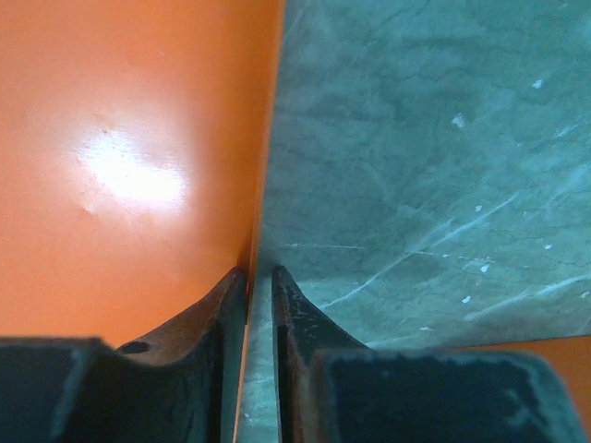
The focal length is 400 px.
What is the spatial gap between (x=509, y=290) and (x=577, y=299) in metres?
0.029

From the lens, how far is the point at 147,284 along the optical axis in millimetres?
154

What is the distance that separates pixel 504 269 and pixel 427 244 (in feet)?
0.109

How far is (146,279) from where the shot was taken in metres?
0.153

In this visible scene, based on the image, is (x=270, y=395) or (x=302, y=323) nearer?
(x=302, y=323)

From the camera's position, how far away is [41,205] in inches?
5.26

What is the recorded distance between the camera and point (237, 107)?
119 mm

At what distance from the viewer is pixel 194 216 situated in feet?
0.454

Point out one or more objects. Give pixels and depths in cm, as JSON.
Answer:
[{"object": "orange lid", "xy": [68, 166], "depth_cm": 12.7}]

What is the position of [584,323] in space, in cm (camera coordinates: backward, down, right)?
(-17.0, 4.2, 11.9)

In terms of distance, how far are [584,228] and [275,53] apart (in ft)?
0.401

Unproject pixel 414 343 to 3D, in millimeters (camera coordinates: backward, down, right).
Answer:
(-173, 53, 51)

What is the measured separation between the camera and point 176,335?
3.17 inches

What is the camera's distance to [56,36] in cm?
10.7

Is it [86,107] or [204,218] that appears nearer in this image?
[86,107]

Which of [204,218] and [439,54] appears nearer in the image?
[439,54]

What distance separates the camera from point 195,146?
0.410 feet

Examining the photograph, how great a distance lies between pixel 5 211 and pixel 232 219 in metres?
0.081
